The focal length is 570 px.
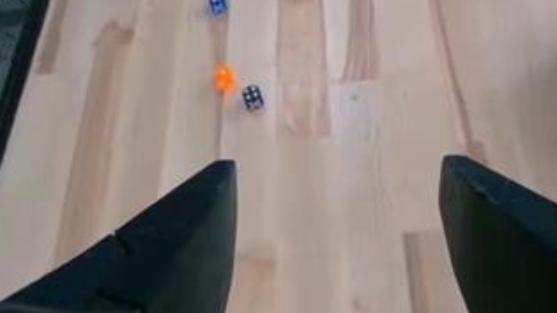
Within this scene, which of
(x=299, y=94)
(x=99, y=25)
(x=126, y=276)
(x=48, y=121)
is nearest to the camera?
(x=126, y=276)

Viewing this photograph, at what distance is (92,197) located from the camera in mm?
454

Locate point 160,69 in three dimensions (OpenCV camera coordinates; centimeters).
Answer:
(-10.4, -7.7, 50.3)

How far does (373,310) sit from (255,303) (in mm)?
78

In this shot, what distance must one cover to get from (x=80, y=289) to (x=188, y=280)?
0.62 inches

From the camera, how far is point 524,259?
7.6cm

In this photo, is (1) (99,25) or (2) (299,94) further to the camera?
(1) (99,25)

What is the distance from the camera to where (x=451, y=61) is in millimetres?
456

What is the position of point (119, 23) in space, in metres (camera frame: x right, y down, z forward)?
(-0.151, -0.126, 0.539)

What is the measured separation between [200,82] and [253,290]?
0.184 m

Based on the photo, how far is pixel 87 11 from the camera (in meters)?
0.554

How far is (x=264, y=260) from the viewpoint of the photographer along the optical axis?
0.407 meters

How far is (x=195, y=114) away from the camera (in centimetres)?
47.5

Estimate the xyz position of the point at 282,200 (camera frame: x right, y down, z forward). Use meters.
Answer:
(0.003, 0.031, 0.425)

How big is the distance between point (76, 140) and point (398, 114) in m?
0.264

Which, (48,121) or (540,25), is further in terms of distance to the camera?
(48,121)

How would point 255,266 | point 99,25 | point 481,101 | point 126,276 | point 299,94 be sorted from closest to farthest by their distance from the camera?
point 126,276 → point 255,266 → point 481,101 → point 299,94 → point 99,25

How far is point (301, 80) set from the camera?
0.472 meters

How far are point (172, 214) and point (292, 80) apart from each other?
0.399 m

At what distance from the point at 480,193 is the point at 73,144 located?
0.441 meters

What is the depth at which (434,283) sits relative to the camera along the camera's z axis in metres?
0.380

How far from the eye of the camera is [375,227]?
404mm

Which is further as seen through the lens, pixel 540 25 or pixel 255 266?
pixel 540 25
